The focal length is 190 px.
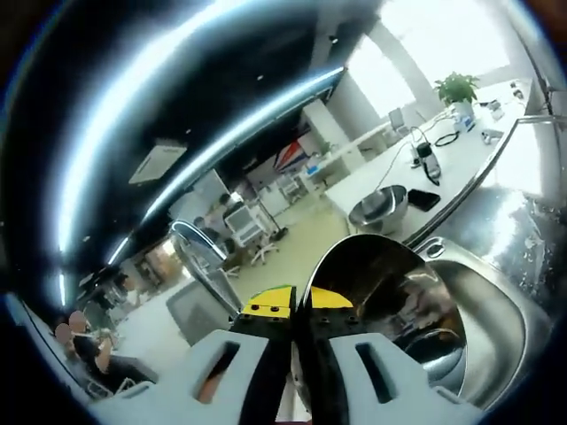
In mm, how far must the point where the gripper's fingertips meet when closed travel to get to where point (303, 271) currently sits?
2262

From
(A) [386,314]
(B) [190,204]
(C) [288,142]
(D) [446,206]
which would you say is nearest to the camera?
(A) [386,314]

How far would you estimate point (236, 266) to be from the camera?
3.662m

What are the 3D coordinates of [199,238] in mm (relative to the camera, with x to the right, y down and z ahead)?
(-102, 40, 193)

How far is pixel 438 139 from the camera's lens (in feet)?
2.674

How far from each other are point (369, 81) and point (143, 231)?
690.1cm

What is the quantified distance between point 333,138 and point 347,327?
5.843 m

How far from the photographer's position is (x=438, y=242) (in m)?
0.282

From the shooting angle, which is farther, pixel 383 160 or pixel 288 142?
pixel 288 142

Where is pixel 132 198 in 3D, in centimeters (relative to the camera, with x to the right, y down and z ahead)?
(-317.7, -9.9, 280.9)

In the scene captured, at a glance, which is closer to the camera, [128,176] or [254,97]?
[128,176]

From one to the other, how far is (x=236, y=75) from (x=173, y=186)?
2.759 metres

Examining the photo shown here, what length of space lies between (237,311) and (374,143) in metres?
4.649

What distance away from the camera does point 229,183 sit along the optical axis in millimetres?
4568

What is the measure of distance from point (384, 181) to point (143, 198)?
4.331 metres

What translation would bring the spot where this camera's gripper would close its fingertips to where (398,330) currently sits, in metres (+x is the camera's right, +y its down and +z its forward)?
(0.107, 0.072, 0.003)

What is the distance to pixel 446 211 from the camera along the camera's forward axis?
0.315 metres

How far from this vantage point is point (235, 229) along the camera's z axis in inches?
117.11

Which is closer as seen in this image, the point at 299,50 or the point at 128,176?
the point at 128,176

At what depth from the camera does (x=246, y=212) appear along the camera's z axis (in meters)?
3.086

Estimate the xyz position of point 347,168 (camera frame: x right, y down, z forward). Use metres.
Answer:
(1.161, -0.703, 3.605)

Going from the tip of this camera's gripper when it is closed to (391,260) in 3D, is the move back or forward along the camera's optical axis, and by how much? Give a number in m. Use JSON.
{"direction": "forward", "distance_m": 0.045}

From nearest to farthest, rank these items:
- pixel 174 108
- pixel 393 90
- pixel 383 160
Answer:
pixel 383 160
pixel 174 108
pixel 393 90

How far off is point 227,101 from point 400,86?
348.6 cm

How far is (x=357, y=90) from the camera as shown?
4332mm

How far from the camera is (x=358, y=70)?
3685 mm

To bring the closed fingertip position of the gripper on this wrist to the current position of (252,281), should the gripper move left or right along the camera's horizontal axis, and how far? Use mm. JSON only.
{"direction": "left", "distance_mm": 584}
